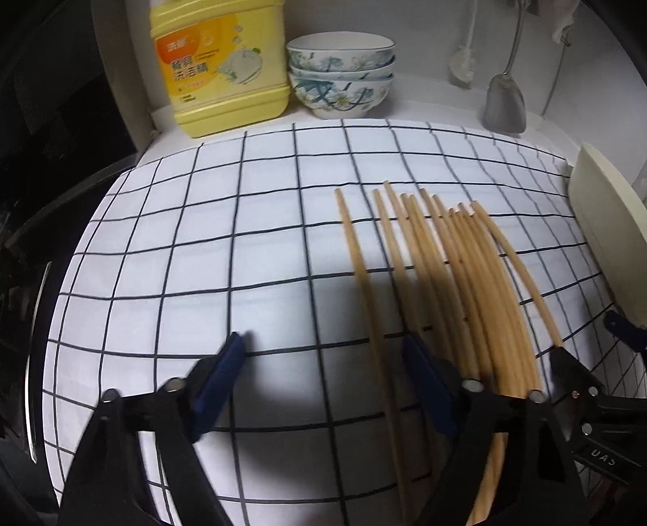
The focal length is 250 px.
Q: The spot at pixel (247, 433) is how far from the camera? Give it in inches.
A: Its depth is about 3.7 in.
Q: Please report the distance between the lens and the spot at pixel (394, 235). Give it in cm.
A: 15.3 cm, roughly.
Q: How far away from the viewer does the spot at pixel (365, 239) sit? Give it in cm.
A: 15.2 cm, roughly.
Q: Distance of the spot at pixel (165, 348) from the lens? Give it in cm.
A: It's roughly 11.5 cm from the lens.
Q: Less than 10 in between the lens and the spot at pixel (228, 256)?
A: yes
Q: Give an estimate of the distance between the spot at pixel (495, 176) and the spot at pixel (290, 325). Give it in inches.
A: That's roughly 9.5 in.
